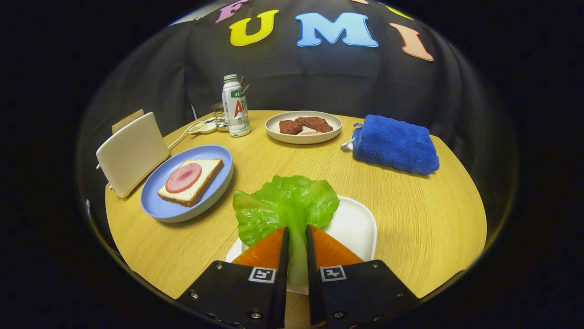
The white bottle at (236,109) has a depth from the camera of 33.8 centimetres.
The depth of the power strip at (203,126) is 49.1 centimetres.
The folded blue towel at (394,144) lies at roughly 22.2 centimetres from the camera.
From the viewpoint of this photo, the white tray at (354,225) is 15.0 centimetres away.
